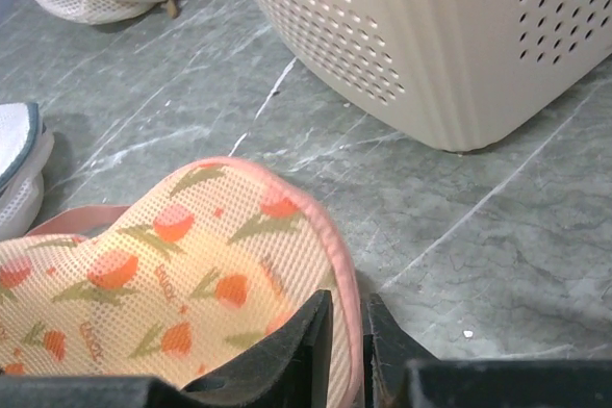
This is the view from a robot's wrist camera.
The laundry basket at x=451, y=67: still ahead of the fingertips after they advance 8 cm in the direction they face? Yes
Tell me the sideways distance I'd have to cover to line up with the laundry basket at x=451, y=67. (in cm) My estimate is 4.3 cm to the right.
